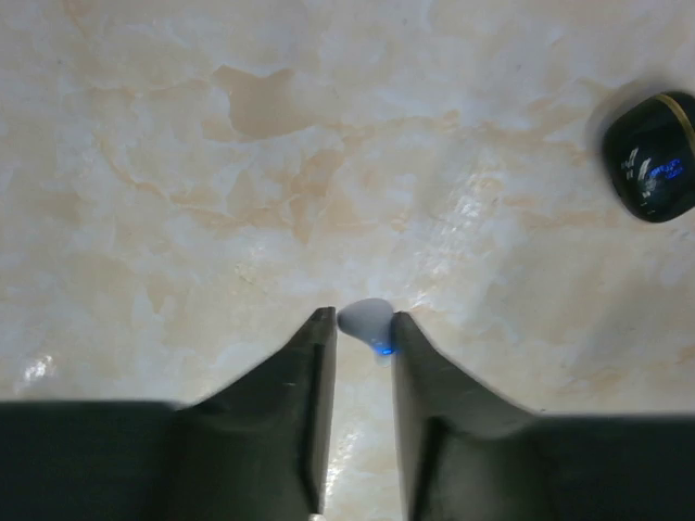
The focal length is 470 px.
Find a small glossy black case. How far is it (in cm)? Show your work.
Pixel: (664, 154)
Endpoints: (639, 104), (690, 207)
Size in pixels = √((690 - 639)² + (207 - 104)²) = 115 px
Actual size ≈ 5.0 cm
Distance = focal length · actual size / size in pixels = 470 · 5.0 / 115 = 20.4 cm
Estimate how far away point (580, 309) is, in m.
0.242
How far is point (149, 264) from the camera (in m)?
0.214
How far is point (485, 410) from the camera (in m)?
0.072
